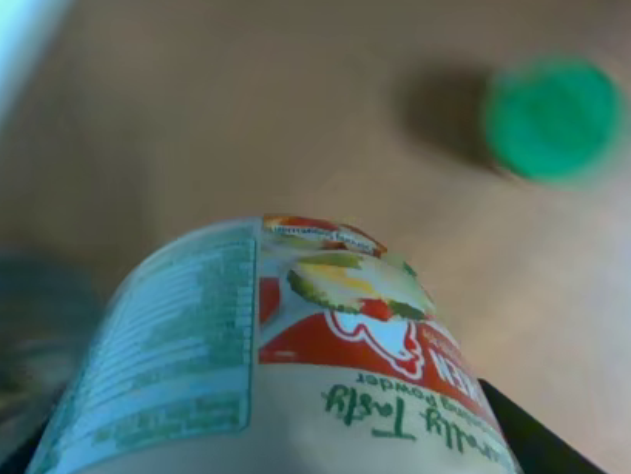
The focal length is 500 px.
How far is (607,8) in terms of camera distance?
0.35 meters

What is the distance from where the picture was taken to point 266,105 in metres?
0.42

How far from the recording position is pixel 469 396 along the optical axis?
0.228 feet

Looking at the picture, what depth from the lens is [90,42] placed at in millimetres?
475

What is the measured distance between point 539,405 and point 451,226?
144 millimetres

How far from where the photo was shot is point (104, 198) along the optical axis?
1.575ft

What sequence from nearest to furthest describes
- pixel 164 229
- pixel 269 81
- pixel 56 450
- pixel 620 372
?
pixel 56 450 → pixel 620 372 → pixel 269 81 → pixel 164 229

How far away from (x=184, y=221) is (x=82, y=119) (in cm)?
15.5

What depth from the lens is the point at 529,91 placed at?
0.29 metres

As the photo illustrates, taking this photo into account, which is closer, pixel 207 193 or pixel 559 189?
pixel 559 189

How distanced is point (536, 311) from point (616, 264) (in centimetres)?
6.1

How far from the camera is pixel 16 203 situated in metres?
0.51

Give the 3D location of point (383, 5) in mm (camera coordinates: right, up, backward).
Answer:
(53, 183, -392)

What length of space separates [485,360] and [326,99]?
0.24 metres

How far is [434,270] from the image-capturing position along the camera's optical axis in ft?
1.29

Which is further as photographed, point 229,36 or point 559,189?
point 229,36

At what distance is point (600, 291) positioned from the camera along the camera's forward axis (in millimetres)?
362

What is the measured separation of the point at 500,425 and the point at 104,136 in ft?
1.58

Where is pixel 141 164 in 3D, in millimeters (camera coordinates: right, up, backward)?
(-167, 69, -465)

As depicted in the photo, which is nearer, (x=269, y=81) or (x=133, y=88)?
(x=269, y=81)

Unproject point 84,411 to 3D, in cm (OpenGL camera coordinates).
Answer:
(-3.0, -2.2, -6.2)

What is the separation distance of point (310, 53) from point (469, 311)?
24.2cm

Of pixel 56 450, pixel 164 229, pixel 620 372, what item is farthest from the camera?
pixel 164 229
